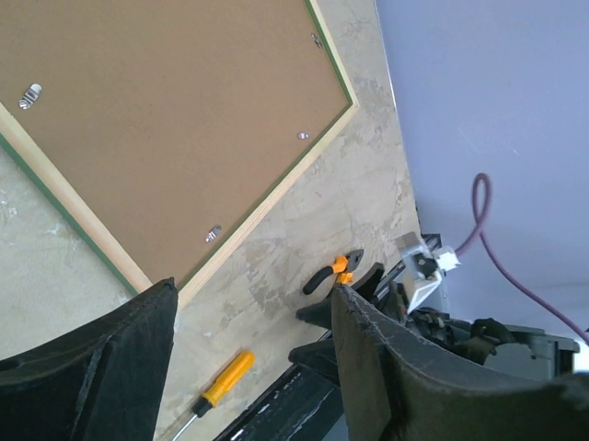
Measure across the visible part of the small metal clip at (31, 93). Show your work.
True size ≈ 2.4 cm
Edges: (20, 107), (40, 84)
Apparent size = √((40 − 20)² + (107 − 84)²) = 30 px
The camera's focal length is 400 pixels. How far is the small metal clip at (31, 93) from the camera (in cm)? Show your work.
Distance = focal length × true size / apparent size = 400 × 2.4 / 30 = 32.0 cm
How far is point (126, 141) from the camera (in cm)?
36.2
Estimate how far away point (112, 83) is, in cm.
35.5
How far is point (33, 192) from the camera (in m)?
0.309
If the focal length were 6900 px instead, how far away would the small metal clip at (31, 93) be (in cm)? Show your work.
Distance = focal length × true size / apparent size = 6900 × 2.4 / 30 = 552.0 cm
